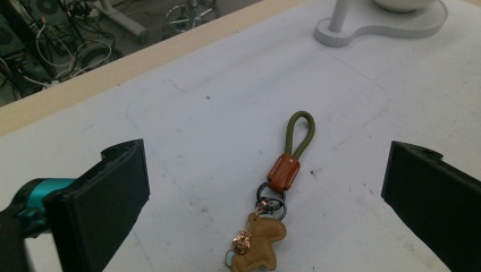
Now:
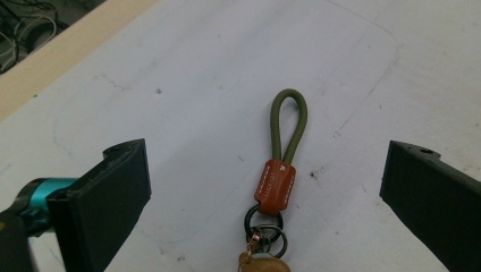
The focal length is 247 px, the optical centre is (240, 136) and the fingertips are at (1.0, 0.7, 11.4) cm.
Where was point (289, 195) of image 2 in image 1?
[293, 181]
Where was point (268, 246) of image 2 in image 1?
[271, 212]
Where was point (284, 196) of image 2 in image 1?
[289, 180]
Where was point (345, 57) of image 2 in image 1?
[348, 99]
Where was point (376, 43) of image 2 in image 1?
[372, 95]
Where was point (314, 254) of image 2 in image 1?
[305, 226]
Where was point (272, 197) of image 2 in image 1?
[280, 179]
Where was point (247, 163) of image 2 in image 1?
[265, 156]
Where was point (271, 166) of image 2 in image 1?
[283, 157]
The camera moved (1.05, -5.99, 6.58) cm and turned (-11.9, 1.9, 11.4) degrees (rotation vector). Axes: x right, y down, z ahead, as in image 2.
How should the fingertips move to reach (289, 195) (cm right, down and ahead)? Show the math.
In image 1: (293, 181)
Lens distortion: small
Corrected for the turn = (293, 181) rotated by (11.9, -1.9, -11.4) degrees = (287, 119)
Disparity in y = 119 - 195 = -76 px
Pixels from centre = 119 - 136 = -17 px
Depth = (focal length * move down - pixels from centre * move ahead) / disparity = (247 * (-5.99) - (-17) * 6.58) / (-76) = (-1479.53 - (-111.86)) / (-76) = -1367.67 / (-76) = 18.0 cm
Right of the camera = (x - centre x) * depth / focal length = (289 - 240) * 18.0 / 247 = 3.6 cm
Down from the camera = (y - centre y) * depth / focal length = (195 - 136) * 18.0 / 247 = 4.3 cm
From the fingertips = (right, down, depth) - fingertips = (3.6, 4.3, 18.0) - (1.0, 0.7, 11.4) = (2.6, 3.6, 6.6) cm
Between the fingers? no
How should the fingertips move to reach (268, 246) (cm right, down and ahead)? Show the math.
In image 1: (271, 212)
Lens distortion: small
Corrected for the turn = (271, 212) rotated by (11.9, -1.9, -11.4) degrees = (271, 152)
Disparity in y = 152 - 246 = -94 px
Pixels from centre = 152 - 136 = 16 px
Depth = (focal length * move down - pixels from centre * move ahead) / disparity = (247 * (-5.99) - 16 * 6.58) / (-94) = (-1479.53 - 105.28) / (-94) = -1584.81 / (-94) = 16.9 cm
Right of the camera = (x - centre x) * depth / focal length = (268 - 240) * 16.9 / 247 = 1.9 cm
Down from the camera = (y - centre y) * depth / focal length = (246 - 136) * 16.9 / 247 = 7.5 cm
From the fingertips = (right, down, depth) - fingertips = (1.9, 7.5, 16.9) - (1.0, 0.7, 11.4) = (0.9, 6.8, 5.5) cm
Between the fingers? no
